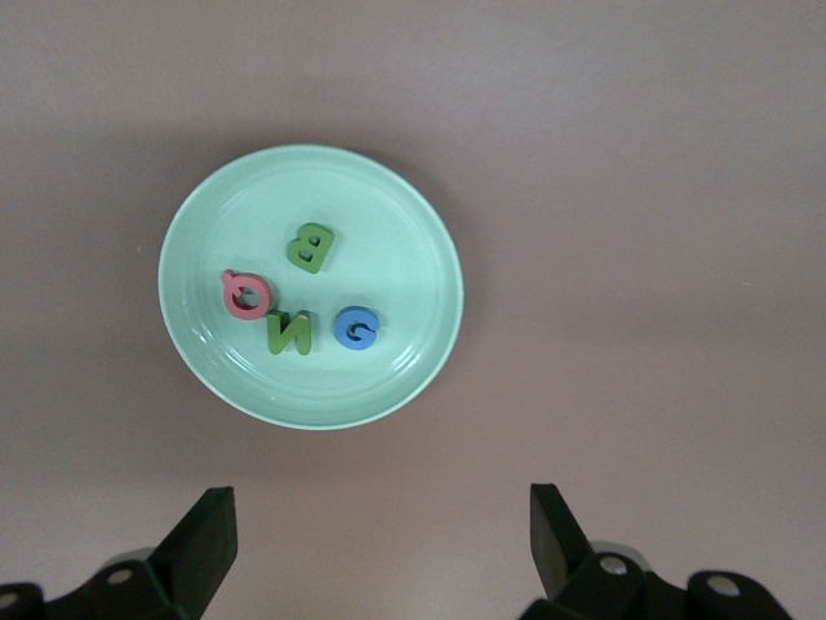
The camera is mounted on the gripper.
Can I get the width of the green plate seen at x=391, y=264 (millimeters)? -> About 196 mm.
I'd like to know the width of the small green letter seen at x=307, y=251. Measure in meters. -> About 0.02 m.
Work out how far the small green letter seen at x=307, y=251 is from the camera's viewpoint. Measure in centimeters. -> About 34 cm.
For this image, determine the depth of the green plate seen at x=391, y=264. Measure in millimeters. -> About 343 mm.
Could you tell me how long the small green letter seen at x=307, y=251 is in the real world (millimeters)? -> About 31 mm.
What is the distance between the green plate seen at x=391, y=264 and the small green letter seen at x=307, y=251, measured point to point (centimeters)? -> About 6 cm.
